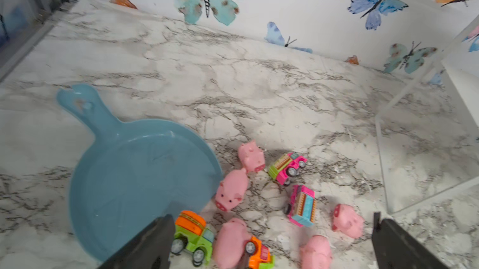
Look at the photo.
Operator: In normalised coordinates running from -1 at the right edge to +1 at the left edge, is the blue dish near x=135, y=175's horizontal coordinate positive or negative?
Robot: positive
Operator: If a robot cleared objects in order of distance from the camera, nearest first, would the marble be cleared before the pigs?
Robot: no
